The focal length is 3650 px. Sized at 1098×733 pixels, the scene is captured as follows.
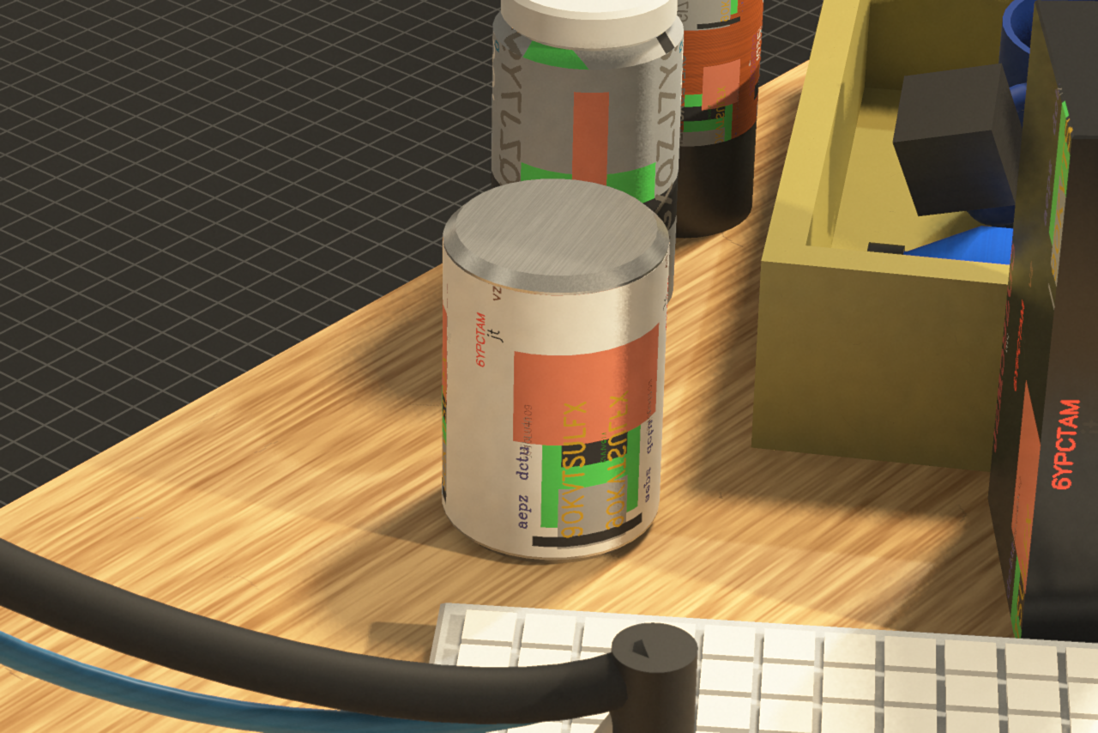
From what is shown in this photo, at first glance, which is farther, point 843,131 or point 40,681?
point 843,131

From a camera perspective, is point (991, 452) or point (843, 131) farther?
point (843, 131)

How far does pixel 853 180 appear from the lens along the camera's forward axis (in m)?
1.45

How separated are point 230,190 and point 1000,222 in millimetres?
1399

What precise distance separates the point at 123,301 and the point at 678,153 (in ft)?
4.23

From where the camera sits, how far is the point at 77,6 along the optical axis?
2989 millimetres

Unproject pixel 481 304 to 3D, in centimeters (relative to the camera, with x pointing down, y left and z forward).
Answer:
(-2.0, 2.2, 117.3)

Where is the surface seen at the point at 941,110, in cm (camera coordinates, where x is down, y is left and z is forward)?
(-9.2, -14.2, 131.8)

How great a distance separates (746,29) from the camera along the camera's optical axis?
54.34 inches

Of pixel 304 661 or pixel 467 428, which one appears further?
pixel 467 428

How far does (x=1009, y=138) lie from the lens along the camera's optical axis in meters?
1.32

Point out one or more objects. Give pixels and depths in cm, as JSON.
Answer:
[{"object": "can", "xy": [553, 369], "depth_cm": 117.5}]

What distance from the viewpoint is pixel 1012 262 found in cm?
120.2

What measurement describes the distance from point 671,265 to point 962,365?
5.65 inches

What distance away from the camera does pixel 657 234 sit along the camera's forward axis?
1.19 m

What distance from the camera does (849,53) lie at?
4.583 feet

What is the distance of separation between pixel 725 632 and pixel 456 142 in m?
1.66

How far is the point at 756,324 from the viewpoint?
4.454ft
